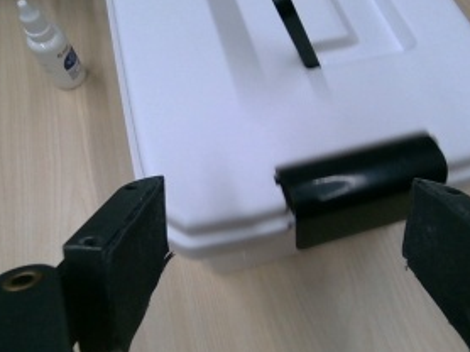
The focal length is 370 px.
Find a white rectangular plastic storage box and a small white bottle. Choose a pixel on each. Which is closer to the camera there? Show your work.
White rectangular plastic storage box: pixel (239, 115), depth ≈ 15.9 cm
Small white bottle: pixel (48, 41), depth ≈ 28.9 cm
Comparison: 15.9 < 28.9
Closer: white rectangular plastic storage box
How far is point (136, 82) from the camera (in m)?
0.166
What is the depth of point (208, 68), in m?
0.169
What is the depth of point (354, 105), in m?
0.162
